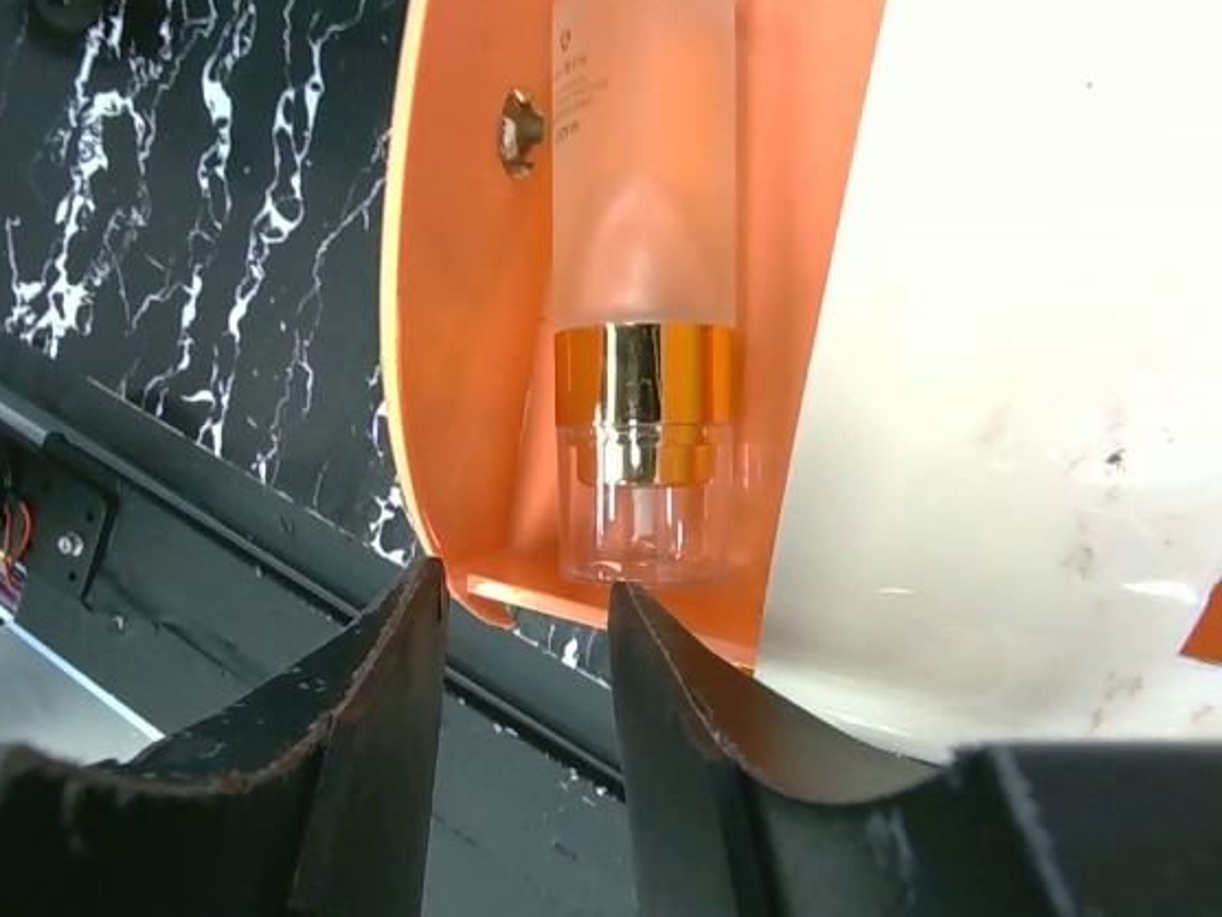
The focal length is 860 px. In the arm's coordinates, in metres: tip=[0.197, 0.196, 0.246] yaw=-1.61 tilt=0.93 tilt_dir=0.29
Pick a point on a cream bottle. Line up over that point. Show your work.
Cream bottle: at (643, 23)
Spot straight below the gripper: (573, 582)
Offset right in the picture ≈ 0.017 m
Offset up in the picture ≈ 0.108 m
Picture right, in the arm's axes = (cos(yaw), sin(yaw)) = (cos(-1.61), sin(-1.61)) = (-0.039, -0.999)
Picture up, in the arm's axes = (-sin(yaw), cos(yaw)) = (0.999, -0.039)
Move = offset right * picture right + offset up * picture up = 0.017 * (-0.039, -0.999) + 0.108 * (0.999, -0.039) = (0.107, -0.021) m
Target = tip + move = (0.197, 0.196) + (0.107, -0.021) = (0.304, 0.175) m
Length of the move = sqrt(0.107^2 + (-0.021)^2) = 0.109 m
Already lined up (within 0.02 m)? 0.109 >= 0.02, so no
